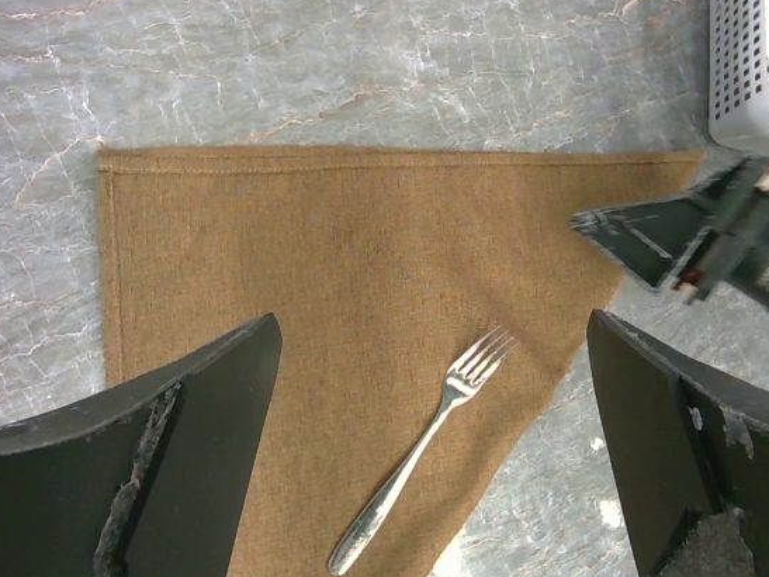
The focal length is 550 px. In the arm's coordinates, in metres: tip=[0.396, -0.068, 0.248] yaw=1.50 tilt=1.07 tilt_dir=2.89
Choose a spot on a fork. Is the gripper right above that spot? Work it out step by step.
Fork: at (475, 366)
Spot straight below the gripper: (326, 340)
Gap right in the picture ≈ 0.109 m
Gap up in the picture ≈ -0.019 m
Picture right, in the arm's axes = (cos(yaw), sin(yaw)) = (cos(1.50), sin(1.50)) = (0.071, 0.997)
Picture up, in the arm's axes = (-sin(yaw), cos(yaw)) = (-0.997, 0.071)
Move = gap right · picture right + gap up · picture up = 0.109 · (0.071, 0.997) + (-0.019) · (-0.997, 0.071) = (0.027, 0.107) m
Target = tip + move = (0.396, -0.068) + (0.027, 0.107) = (0.423, 0.039) m
Distance to move = √(0.027² + 0.107²) = 0.110 m
Lined up (within 0.02 m)? 0.110 ≥ 0.02, so no
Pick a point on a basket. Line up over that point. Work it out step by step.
Basket: at (754, 120)
Spot straight below the gripper: (326, 340)
Gap right in the picture ≈ 0.313 m
Gap up in the picture ≈ 0.166 m
Picture right, in the arm's axes = (cos(yaw), sin(yaw)) = (cos(1.50), sin(1.50)) = (0.071, 0.997)
Picture up, in the arm's axes = (-sin(yaw), cos(yaw)) = (-0.997, 0.071)
Move = gap right · picture right + gap up · picture up = 0.313 · (0.071, 0.997) + 0.166 · (-0.997, 0.071) = (-0.143, 0.324) m
Target = tip + move = (0.396, -0.068) + (-0.143, 0.324) = (0.253, 0.256) m
Distance to move = √((-0.143)² + 0.324²) = 0.354 m
Lined up already (within 0.02 m)? 0.354 ≥ 0.02, so no
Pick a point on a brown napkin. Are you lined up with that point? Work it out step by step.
Brown napkin: at (388, 258)
Spot straight below the gripper: (326, 340)
Gap right in the picture ≈ 0.042 m
Gap up in the picture ≈ 0.057 m
Picture right, in the arm's axes = (cos(yaw), sin(yaw)) = (cos(1.50), sin(1.50)) = (0.071, 0.997)
Picture up, in the arm's axes = (-sin(yaw), cos(yaw)) = (-0.997, 0.071)
Move = gap right · picture right + gap up · picture up = 0.042 · (0.071, 0.997) + 0.057 · (-0.997, 0.071) = (-0.054, 0.046) m
Target = tip + move = (0.396, -0.068) + (-0.054, 0.046) = (0.342, -0.022) m
Distance to move = √((-0.054)² + 0.046²) = 0.071 m
Lined up (within 0.02 m)? 0.071 ≥ 0.02, so no
